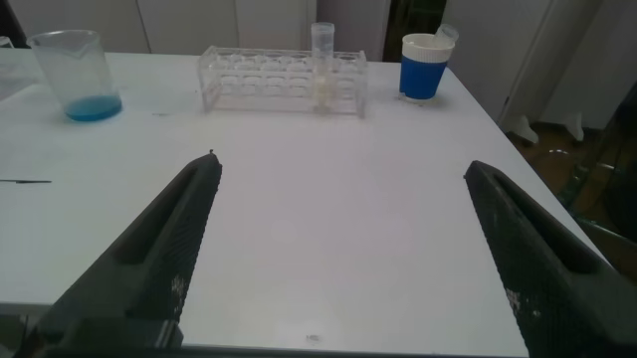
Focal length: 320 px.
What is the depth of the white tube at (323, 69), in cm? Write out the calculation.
Actual span ≈ 11.9 cm
Endpoints: (322, 23), (324, 110)
Apparent span = √((324 − 322)² + (110 − 23)²) = 87 px
Distance from the camera = focal length × actual span ÷ apparent span = 320 × 11.9 ÷ 87 = 43.8 cm
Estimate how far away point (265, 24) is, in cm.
118.0
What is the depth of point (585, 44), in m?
1.57
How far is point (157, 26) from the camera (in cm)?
132.4
